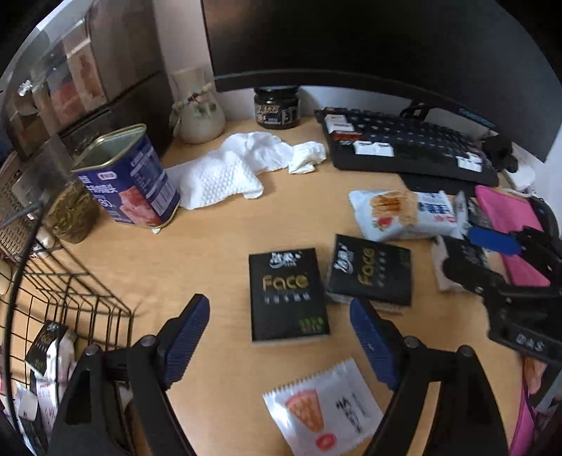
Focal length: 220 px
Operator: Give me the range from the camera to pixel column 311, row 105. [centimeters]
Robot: ~29.0 centimetres
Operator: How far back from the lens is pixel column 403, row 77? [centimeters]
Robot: ~12.1 centimetres
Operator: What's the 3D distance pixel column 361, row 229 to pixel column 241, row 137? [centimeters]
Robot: ~16.5 centimetres
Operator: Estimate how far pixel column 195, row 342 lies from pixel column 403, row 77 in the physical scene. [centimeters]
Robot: ~23.7 centimetres
